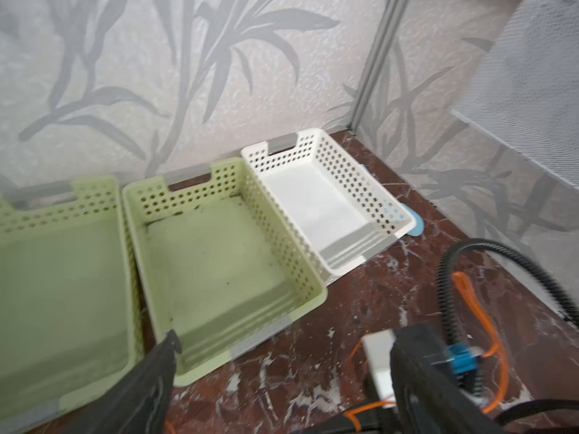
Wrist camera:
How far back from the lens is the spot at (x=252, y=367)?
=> 33.9 cm
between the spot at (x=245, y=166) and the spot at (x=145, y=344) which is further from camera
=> The spot at (x=245, y=166)
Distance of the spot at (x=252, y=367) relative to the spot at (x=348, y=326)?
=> 16.0 cm
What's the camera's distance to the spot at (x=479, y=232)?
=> 61.4 cm
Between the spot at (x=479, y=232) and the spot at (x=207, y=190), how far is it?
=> 65.0 cm
